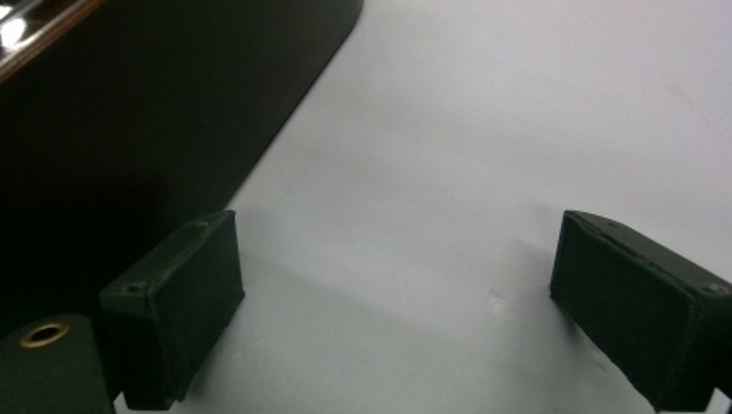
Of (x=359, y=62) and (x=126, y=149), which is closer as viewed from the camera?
(x=126, y=149)

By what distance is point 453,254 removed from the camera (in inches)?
4.77

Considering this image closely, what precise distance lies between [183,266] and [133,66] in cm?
5.0

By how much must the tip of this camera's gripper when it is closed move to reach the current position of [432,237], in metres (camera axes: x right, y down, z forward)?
(0.013, 0.004, 0.012)

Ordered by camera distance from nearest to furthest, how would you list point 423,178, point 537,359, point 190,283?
point 190,283, point 537,359, point 423,178

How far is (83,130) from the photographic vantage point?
0.080 meters

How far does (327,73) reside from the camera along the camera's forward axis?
6.34 inches

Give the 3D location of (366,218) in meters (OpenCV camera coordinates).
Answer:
(0.001, 0.004, 0.128)

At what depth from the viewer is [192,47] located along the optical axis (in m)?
0.098

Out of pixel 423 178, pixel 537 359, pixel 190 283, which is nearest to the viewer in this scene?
pixel 190 283

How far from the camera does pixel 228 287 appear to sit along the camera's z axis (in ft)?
0.294

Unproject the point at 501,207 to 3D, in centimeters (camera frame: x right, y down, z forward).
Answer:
(4.7, 0.0, 12.8)

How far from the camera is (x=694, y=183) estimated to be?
0.423 ft

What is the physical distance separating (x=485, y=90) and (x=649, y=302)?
0.357 ft

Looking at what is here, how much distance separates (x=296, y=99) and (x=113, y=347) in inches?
4.41

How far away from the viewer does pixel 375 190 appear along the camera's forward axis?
13.3 centimetres

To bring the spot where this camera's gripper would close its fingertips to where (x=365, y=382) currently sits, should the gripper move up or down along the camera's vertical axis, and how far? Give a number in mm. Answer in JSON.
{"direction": "down", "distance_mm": 43}

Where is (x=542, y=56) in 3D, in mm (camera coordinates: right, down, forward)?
(77, -65, 161)

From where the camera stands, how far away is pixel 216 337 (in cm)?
8.1

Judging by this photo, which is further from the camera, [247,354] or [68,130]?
[247,354]

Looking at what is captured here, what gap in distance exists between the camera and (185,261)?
0.233ft

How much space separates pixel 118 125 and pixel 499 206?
11.3cm

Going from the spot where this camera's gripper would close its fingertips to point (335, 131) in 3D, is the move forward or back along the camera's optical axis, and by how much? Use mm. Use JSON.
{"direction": "forward", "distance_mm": 34}

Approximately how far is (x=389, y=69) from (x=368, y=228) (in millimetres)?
75

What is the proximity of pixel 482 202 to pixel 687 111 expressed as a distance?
0.301ft

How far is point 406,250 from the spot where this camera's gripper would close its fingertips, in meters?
0.013

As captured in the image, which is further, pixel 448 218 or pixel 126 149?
pixel 448 218
